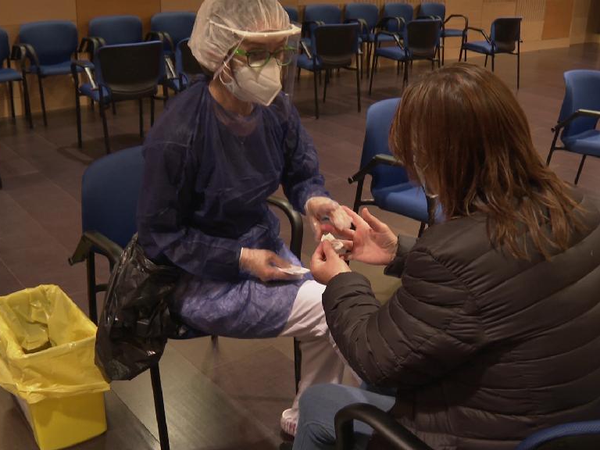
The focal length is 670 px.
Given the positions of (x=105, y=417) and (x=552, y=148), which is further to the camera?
(x=552, y=148)

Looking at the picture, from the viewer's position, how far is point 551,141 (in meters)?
5.33

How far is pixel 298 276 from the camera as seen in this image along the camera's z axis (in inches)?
71.6

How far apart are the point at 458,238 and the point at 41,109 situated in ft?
18.2

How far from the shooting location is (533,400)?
3.70ft

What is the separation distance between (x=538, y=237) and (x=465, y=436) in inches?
14.6

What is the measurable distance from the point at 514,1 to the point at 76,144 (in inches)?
276

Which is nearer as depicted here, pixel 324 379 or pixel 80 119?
pixel 324 379

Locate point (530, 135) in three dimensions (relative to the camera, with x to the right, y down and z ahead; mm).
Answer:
(410, -159, 1203)

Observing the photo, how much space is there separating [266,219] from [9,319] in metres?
0.91

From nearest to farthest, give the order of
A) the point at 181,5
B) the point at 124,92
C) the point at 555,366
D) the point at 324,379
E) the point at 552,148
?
the point at 555,366 → the point at 324,379 → the point at 552,148 → the point at 124,92 → the point at 181,5

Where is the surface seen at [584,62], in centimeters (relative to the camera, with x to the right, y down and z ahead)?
(384, -219, 912)

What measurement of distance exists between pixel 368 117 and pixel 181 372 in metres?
1.29

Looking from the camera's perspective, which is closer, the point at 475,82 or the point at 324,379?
the point at 475,82

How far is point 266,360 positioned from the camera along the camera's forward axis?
2543 mm

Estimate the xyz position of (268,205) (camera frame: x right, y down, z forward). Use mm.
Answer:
(-99, -62, 2096)

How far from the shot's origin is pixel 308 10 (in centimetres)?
704

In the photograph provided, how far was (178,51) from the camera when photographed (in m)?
5.19

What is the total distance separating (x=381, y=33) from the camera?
7.10 m

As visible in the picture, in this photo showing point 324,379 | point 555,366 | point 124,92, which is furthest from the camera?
point 124,92

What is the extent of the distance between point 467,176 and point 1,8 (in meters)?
5.41

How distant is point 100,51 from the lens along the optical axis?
444 centimetres

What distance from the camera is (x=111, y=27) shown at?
229 inches
